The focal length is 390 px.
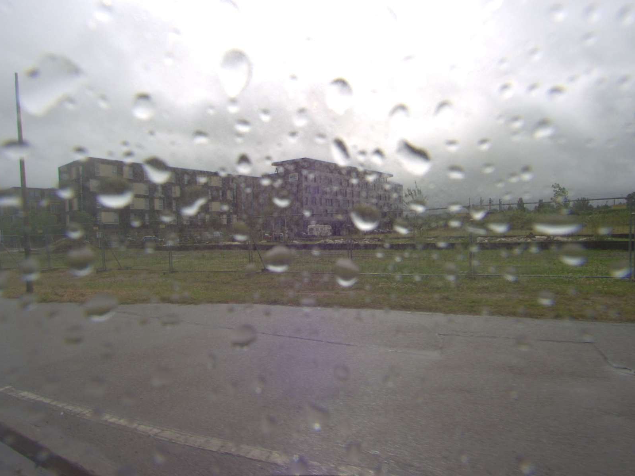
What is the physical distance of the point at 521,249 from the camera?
24530 millimetres

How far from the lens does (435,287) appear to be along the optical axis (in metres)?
9.05

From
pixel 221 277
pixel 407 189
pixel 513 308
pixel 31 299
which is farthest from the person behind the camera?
pixel 407 189

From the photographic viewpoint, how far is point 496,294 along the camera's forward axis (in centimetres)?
791

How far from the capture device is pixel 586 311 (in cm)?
592

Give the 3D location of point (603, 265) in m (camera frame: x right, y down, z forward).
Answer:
(9.82, 0.92, 13.63)

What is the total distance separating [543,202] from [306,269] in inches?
305

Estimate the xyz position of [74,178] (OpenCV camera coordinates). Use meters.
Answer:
(-49.87, -11.76, 78.87)

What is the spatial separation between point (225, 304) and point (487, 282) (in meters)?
6.44

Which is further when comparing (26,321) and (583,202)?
(583,202)

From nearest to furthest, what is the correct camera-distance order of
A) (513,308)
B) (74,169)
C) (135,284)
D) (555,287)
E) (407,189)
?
(513,308)
(555,287)
(135,284)
(407,189)
(74,169)

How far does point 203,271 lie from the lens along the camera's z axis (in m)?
14.5

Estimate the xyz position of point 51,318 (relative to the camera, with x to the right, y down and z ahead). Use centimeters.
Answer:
(-491, 142, 706)

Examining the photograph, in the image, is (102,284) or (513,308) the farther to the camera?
(102,284)

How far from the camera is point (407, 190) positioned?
37522mm

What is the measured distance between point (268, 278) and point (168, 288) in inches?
118

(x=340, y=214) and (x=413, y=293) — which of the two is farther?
(x=340, y=214)

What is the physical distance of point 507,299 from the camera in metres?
7.03

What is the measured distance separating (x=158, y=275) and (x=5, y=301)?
5.34m

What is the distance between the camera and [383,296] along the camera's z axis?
784 cm

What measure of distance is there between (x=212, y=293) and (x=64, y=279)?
339 inches

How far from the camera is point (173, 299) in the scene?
8.30 metres

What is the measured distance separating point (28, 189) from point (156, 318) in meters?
6.06
